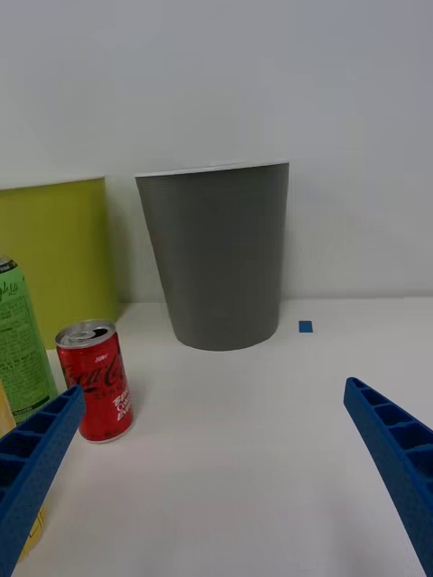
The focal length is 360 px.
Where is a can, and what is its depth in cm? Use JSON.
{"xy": [95, 381], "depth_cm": 30.3}
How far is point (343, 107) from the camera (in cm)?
50.0
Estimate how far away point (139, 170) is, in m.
0.57
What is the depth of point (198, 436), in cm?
32.7
